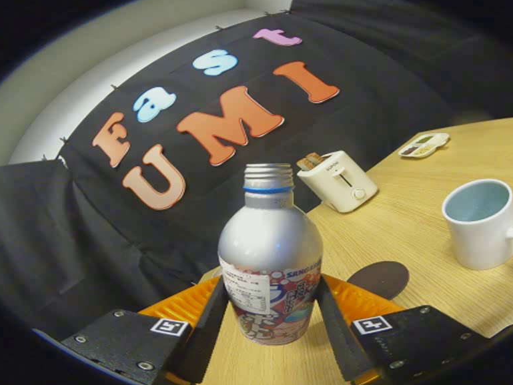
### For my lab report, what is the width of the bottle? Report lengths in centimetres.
approx. 5.7 cm

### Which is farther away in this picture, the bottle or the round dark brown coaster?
the round dark brown coaster

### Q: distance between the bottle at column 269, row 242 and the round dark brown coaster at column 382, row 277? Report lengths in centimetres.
approx. 24.3 cm

